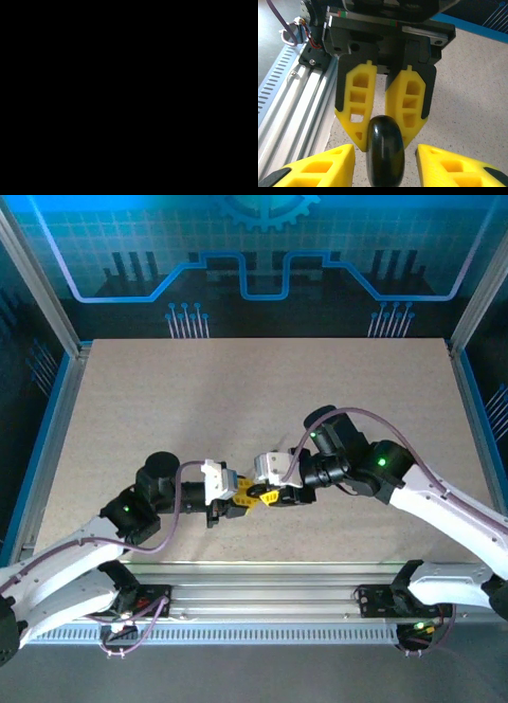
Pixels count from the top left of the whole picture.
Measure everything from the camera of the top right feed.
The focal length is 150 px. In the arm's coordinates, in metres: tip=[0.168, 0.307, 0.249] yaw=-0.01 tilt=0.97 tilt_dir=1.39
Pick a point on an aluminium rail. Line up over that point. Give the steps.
Aluminium rail: at (289, 101)
Where the gripper would land: (386, 151)
Gap right in the image ~ -0.151 m
Gap up in the image ~ 0.128 m
Image right, in the arm's axes = (cos(yaw), sin(yaw)) = (cos(-0.01), sin(-0.01)) = (1.000, -0.010)
Image up, in the arm's axes = (-sin(yaw), cos(yaw)) = (0.010, 1.000)
Move = gap right * image right + gap up * image up = -0.151 * (1.000, -0.010) + 0.128 * (0.010, 1.000) = (-0.150, 0.130) m
Target = tip + move = (0.168, 0.307) + (-0.150, 0.130) = (0.018, 0.437) m
Distance to move = sqrt((-0.150)**2 + 0.130**2) = 0.198 m
Already lined up (within 0.02 m)? 0.198 >= 0.02, so no
